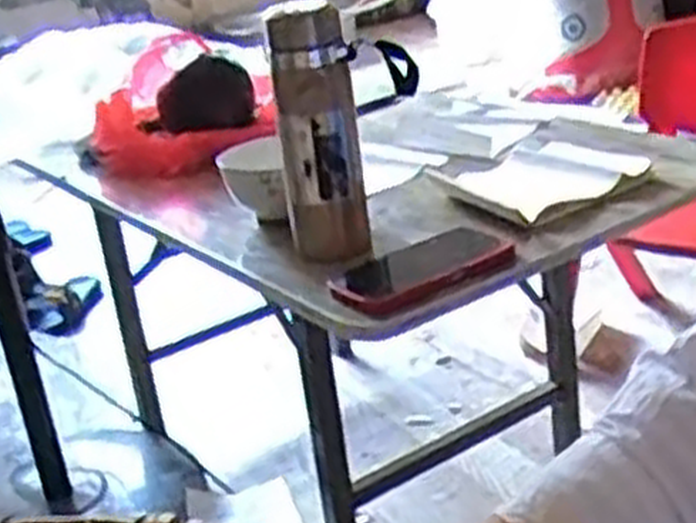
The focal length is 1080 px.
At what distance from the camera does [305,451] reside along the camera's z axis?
153.6 centimetres

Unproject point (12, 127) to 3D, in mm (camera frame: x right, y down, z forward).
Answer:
(-419, -167, 1357)

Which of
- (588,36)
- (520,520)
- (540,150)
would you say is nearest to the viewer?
(520,520)

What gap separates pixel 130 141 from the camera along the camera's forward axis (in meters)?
1.356

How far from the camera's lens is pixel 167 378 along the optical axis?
5.173 ft

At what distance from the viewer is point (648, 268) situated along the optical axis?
6.081ft

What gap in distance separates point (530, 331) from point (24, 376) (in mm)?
804

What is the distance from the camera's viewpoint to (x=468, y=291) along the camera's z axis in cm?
95.1

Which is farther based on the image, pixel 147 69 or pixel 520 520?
pixel 147 69

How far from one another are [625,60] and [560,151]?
5.622 ft

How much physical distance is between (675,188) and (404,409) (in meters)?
0.684

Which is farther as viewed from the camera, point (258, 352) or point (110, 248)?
point (258, 352)

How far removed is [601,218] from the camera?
1.038 meters

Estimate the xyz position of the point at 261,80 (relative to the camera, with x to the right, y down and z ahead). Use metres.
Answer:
(-0.118, -0.246, 1.471)

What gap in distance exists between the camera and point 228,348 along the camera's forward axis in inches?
66.05

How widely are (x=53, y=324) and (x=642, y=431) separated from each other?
156.3 centimetres

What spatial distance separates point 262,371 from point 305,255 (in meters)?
0.711

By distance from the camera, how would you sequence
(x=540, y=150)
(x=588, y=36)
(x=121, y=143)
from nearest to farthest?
(x=540, y=150) < (x=121, y=143) < (x=588, y=36)

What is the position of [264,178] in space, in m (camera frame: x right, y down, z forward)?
(-0.085, -0.084, 1.097)

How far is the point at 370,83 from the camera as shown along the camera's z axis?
5.009ft

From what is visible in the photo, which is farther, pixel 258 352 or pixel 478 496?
pixel 258 352

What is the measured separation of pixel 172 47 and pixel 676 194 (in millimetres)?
650

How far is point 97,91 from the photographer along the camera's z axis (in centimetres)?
145.9
